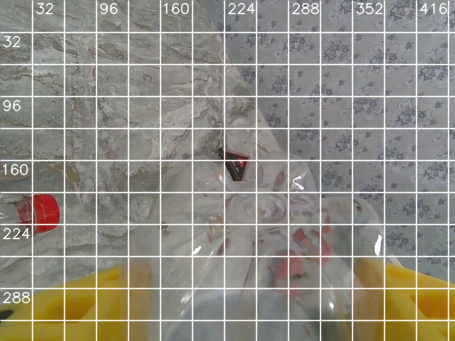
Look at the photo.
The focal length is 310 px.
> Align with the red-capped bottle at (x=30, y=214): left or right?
left
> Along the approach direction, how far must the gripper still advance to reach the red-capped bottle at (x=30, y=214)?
4.9 inches
